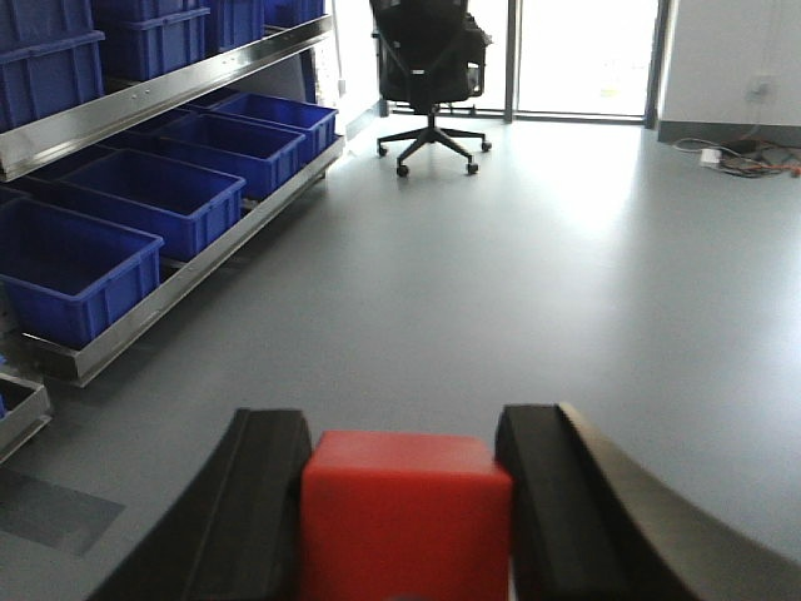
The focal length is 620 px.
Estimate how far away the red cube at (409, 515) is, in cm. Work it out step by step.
Physical size ≈ 3.2 cm
Opposite edges: (299, 515), (510, 515)
Size in pixels = 510 - 299 = 211 px
Distance = focal length × physical size / size in pixels = 620 × 3.2 / 211 = 9.4 cm
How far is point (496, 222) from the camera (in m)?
2.630
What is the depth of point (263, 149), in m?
2.557
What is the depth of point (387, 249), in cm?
243.7
